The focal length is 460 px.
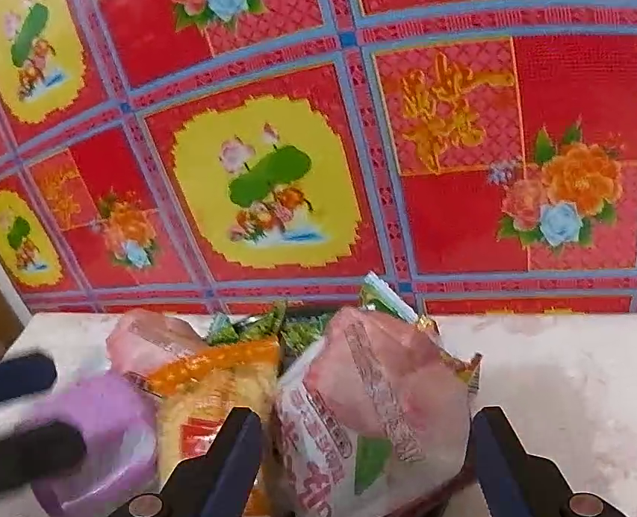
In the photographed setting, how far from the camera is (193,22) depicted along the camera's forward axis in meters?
0.21

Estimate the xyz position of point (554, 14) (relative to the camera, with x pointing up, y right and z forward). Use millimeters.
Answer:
(108, 97, 158)

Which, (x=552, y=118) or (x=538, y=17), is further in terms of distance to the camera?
(x=552, y=118)

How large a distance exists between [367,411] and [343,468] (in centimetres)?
1.8

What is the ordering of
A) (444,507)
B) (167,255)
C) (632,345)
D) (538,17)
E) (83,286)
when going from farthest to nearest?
1. (83,286)
2. (167,255)
3. (632,345)
4. (538,17)
5. (444,507)

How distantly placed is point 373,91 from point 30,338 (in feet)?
1.25

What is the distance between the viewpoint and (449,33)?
0.18 meters

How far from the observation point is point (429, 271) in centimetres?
25.9

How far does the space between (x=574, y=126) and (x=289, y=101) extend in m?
0.14

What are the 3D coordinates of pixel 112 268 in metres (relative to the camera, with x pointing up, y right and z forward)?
(-0.005, -0.173, 0.357)

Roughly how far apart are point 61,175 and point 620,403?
38.6 cm

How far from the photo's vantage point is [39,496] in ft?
0.42

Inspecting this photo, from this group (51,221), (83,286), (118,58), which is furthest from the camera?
(83,286)

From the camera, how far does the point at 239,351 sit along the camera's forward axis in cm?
16.7

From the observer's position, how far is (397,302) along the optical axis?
204 mm

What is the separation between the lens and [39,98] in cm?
27.6

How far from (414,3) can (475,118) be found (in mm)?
61

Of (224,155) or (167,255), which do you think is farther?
(167,255)

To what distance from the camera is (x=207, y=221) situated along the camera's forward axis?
292 millimetres

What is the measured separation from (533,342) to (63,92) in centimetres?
33.0

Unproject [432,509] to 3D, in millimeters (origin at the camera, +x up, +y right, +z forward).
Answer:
(-86, 37, 137)

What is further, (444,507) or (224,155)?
(224,155)

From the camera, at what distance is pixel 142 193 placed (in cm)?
29.7
